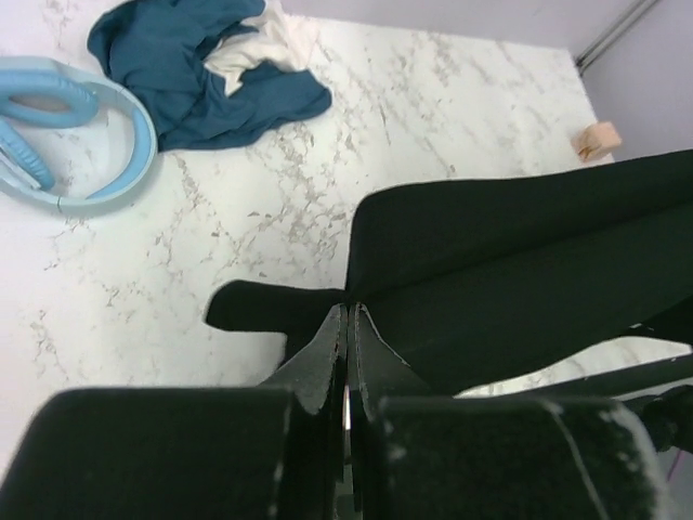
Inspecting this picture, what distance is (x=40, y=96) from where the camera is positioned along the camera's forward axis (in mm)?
514

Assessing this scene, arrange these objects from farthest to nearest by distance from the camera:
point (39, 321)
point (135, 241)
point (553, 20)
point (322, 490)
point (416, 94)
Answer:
point (553, 20) → point (416, 94) → point (135, 241) → point (39, 321) → point (322, 490)

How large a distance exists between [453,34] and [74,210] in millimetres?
770

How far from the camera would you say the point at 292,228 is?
2.024 ft

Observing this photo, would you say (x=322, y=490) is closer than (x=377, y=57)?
Yes

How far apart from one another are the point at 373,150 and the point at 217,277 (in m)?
0.33

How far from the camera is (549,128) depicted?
2.821ft

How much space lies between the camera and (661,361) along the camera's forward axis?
2.441 ft

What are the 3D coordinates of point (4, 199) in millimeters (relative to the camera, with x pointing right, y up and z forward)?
(-427, 76, 514)

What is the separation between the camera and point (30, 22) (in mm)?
603

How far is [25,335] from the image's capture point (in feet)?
1.56

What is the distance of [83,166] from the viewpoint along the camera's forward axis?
1.830 feet

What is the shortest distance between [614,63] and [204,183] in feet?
3.06

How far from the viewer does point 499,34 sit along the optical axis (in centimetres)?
89.0

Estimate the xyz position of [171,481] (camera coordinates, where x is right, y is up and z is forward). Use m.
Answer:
(-0.013, -0.016, 0.030)

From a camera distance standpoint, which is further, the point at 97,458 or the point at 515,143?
the point at 515,143

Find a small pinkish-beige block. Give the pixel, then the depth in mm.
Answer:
(597, 140), 810 mm

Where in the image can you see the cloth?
[519,281]

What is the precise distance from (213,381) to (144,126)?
0.34 meters
